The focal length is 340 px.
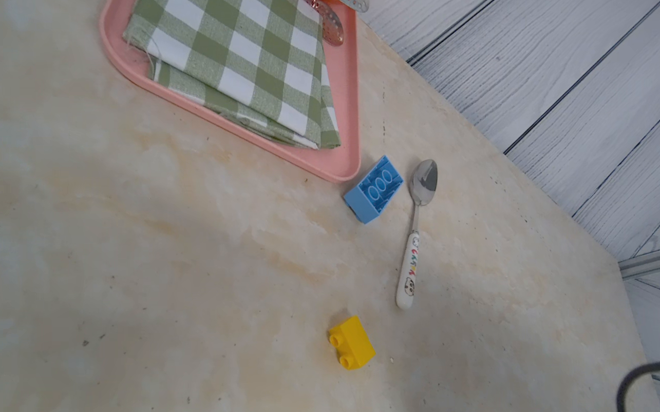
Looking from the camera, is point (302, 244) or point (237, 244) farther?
point (302, 244)

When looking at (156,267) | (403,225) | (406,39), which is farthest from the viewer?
(406,39)

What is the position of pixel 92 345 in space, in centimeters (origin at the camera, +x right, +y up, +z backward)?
(-12.0, -6.6, -15.5)

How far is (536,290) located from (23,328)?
56.2 centimetres

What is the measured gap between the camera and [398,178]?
1.158 feet

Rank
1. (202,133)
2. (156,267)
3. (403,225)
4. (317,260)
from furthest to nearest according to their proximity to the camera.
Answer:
(403,225) > (317,260) > (202,133) > (156,267)

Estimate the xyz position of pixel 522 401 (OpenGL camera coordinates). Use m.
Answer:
(0.205, -0.199, -0.371)

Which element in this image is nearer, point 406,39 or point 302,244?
point 302,244

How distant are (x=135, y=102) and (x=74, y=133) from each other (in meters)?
0.046

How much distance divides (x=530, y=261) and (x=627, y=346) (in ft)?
1.040

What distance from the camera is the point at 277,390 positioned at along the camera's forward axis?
0.678ft

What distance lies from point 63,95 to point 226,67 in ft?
0.366

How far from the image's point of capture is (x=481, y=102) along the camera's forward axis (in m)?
0.593

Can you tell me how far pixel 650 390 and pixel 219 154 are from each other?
0.836 meters

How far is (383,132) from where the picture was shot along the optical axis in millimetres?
415

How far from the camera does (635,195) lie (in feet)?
2.280

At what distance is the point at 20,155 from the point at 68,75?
60 millimetres

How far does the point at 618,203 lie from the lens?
0.710 metres

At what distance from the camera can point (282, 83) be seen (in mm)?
303

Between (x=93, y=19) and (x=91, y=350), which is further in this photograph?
(x=93, y=19)

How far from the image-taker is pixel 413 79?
52.2cm

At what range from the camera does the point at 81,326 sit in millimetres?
156

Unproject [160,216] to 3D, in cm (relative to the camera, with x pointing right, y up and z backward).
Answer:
(-10.6, -0.7, -20.6)
